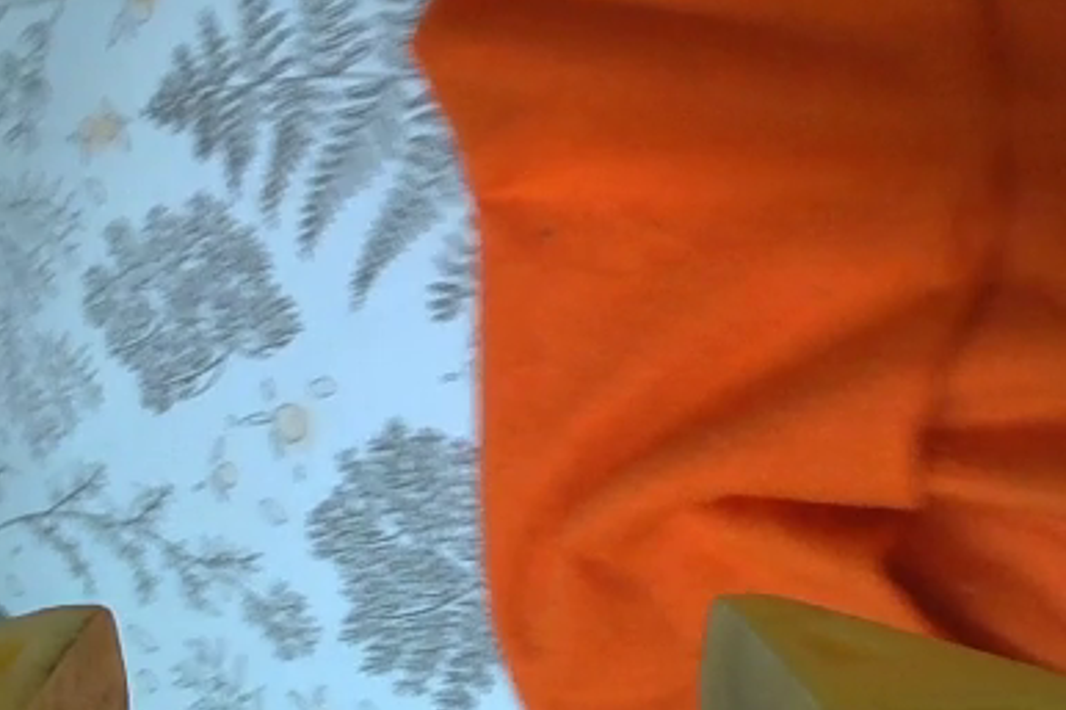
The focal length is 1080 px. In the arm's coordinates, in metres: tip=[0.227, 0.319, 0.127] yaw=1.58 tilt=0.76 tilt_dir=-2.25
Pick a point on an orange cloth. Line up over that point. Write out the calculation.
Orange cloth: pixel (849, 40)
Where the gripper would land: (778, 461)
Error right in the image ~ 0.013 m
Error up in the image ~ 0.068 m
Image right, in the arm's axes = (cos(yaw), sin(yaw)) = (cos(1.58), sin(1.58)) = (-0.009, 1.000)
Image up, in the arm's axes = (-sin(yaw), cos(yaw)) = (-1.000, -0.009)
Move = error right * image right + error up * image up = 0.013 * (-0.009, 1.000) + 0.068 * (-1.000, -0.009) = (-0.068, 0.012) m
Target = tip + move = (0.227, 0.319) + (-0.068, 0.012) = (0.159, 0.331) m
Distance to move = sqrt((-0.068)**2 + 0.012**2) = 0.069 m
Already lined up (within 0.02 m)? 0.069 >= 0.02, so no
